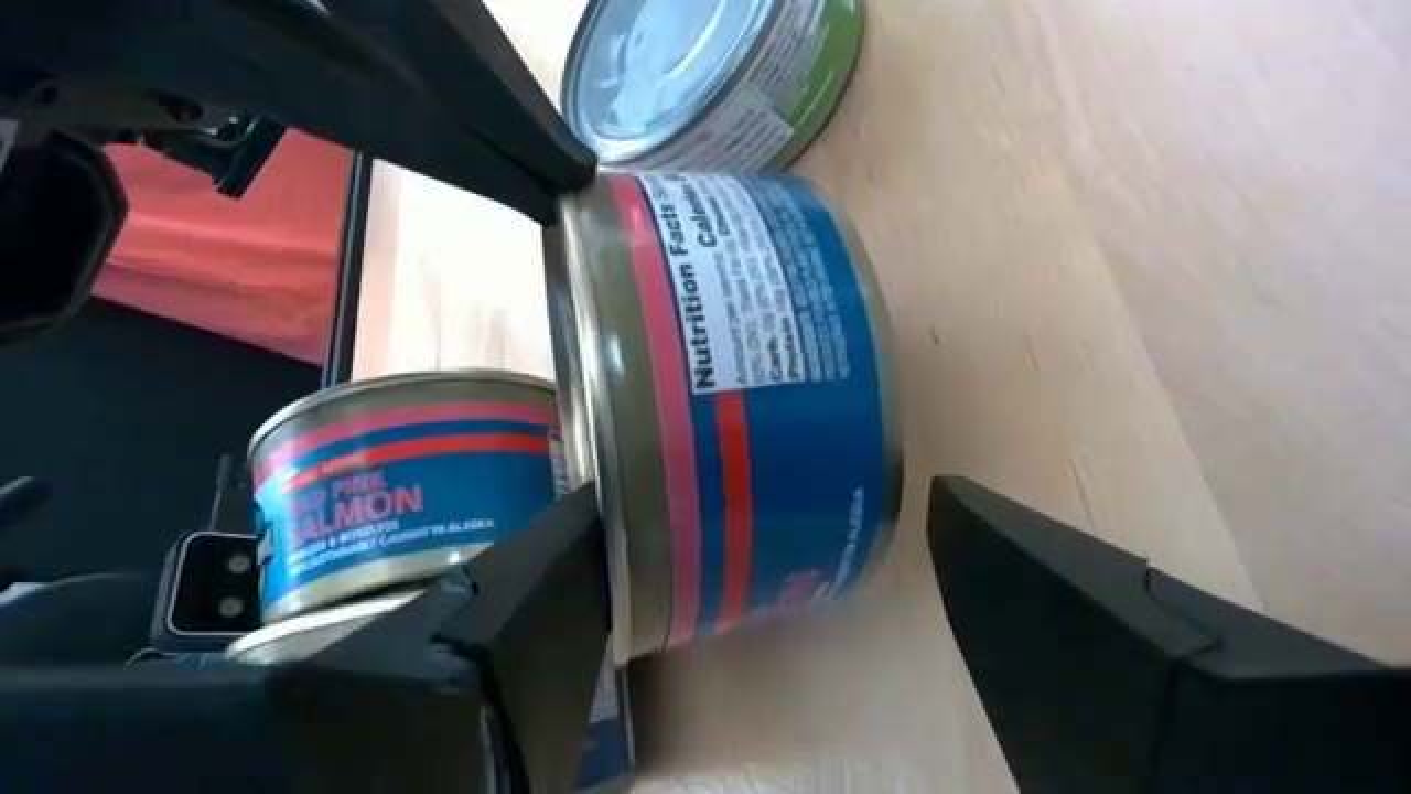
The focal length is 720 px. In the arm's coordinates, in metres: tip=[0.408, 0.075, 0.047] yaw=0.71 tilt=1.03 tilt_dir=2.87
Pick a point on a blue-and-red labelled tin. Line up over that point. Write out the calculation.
Blue-and-red labelled tin: pixel (750, 378)
Spot straight below the gripper: (767, 523)
Error right in the image ≈ 0.012 m (measured in the arm's xy plane; from this camera angle, the point appears left of the landing spot)
Error up in the image ≈ 0.014 m
Image right, in the arm's axes = (cos(yaw), sin(yaw)) = (cos(0.71), sin(0.71)) = (0.758, 0.652)
Image up, in the arm's axes = (-sin(yaw), cos(yaw)) = (-0.652, 0.758)
Move = error right · image right + error up · image up = 0.012 · (0.758, 0.652) + 0.014 · (-0.652, 0.758) = (0.000, 0.018) m
New position = tip + move = (0.408, 0.075) + (0.000, 0.018) = (0.408, 0.093) m
Length of the move = √(0.000² + 0.018²) = 0.018 m
Lined up already (within 0.02 m)? 0.018 < 0.02, so yes
